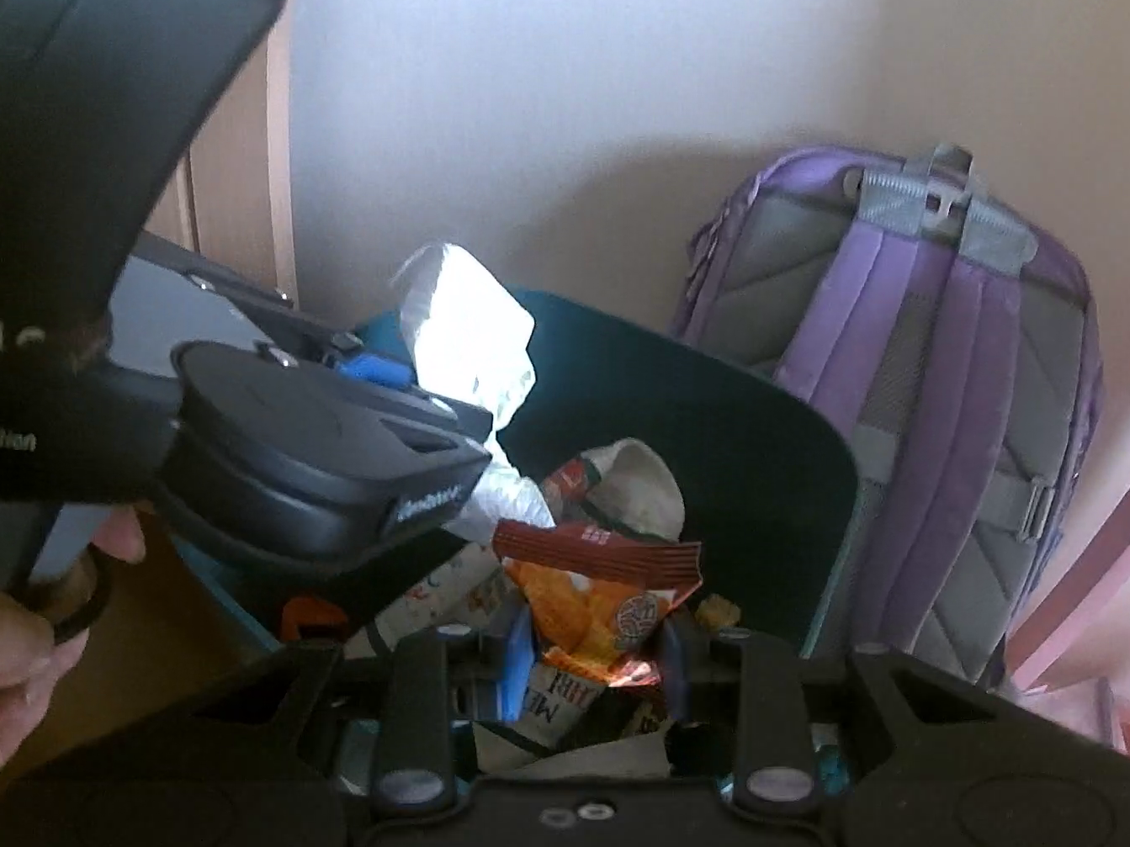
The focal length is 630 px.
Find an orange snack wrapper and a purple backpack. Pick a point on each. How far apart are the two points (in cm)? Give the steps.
Orange snack wrapper: at (599, 590), depth ~ 13.5 cm
Purple backpack: at (907, 305), depth ~ 38.9 cm
Offset across the image ~ 25.3 cm
Depth offset = 38.9 - 13.5 = 25.4 cm
Distance = sqrt(offset across the image**2 + depth offset**2) = sqrt(25.3**2 + 25.4**2) = 35.9 cm
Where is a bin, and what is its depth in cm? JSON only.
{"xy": [762, 468], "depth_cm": 30.0}
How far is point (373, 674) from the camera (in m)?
0.086
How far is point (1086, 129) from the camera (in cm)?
33.7
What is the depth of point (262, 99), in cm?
49.2
